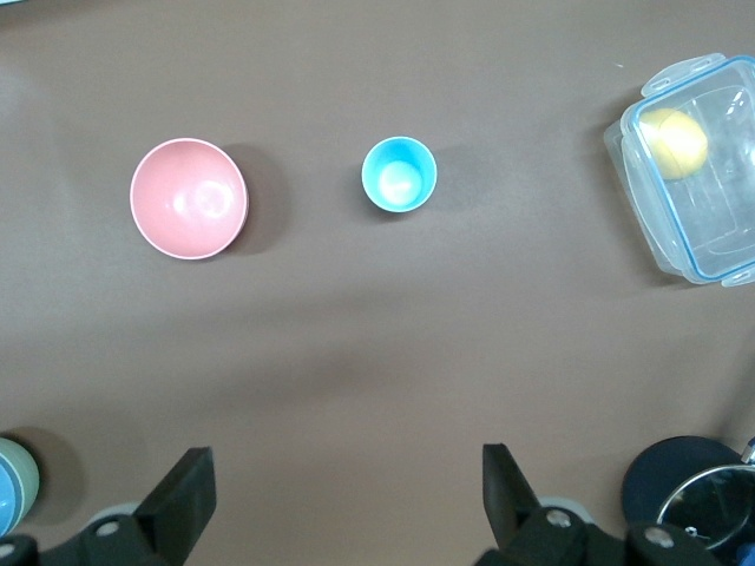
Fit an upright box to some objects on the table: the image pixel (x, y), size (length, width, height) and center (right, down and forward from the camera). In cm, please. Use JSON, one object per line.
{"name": "light blue cup", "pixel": [399, 175], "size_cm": [8.0, 8.0, 3.3], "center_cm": [2.5, -12.4, 52.8]}
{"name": "pink bowl", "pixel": [189, 198], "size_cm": [13.0, 12.6, 5.0], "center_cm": [-21.5, -9.7, 53.8]}

